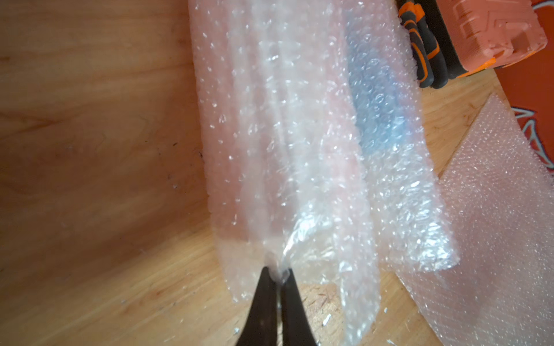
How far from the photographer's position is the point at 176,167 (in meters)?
0.14

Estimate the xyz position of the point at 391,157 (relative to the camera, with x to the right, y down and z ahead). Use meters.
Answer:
(0.082, -0.008, 0.142)

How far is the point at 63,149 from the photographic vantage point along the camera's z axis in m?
0.12

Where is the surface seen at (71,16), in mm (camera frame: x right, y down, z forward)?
(-147, -100, 136)

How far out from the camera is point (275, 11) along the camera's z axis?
0.311 feet

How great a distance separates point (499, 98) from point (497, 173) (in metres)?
0.15

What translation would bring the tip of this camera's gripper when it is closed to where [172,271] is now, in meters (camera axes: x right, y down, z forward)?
(-0.073, 0.016, 0.037)

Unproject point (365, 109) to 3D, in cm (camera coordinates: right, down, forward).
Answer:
(6.4, -4.1, 14.6)

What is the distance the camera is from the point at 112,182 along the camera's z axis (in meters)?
0.13

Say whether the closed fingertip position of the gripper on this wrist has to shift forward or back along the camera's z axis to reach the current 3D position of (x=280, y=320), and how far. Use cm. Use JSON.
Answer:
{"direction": "back", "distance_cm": 2.0}

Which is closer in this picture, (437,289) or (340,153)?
(340,153)

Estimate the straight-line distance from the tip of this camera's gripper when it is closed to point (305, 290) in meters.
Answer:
0.09

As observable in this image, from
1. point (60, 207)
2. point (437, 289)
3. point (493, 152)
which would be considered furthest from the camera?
point (493, 152)

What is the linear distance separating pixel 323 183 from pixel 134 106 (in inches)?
5.70

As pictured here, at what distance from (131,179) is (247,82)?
10.6 centimetres

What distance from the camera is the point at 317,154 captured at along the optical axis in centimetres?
9.1

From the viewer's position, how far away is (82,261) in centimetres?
11.7

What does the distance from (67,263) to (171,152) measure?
0.08m

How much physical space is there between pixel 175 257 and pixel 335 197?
117mm

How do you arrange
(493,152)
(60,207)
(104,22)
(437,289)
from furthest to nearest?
(493,152)
(437,289)
(104,22)
(60,207)

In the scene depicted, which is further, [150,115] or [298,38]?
[150,115]

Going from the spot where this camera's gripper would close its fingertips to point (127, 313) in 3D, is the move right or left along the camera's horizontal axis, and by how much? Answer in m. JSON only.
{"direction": "left", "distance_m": 0.095}

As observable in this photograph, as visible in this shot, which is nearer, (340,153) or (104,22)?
(340,153)

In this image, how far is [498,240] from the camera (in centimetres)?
28.3

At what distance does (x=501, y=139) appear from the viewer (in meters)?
0.34

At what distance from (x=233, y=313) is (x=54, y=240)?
0.12m

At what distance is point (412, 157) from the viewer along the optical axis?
14.2 centimetres
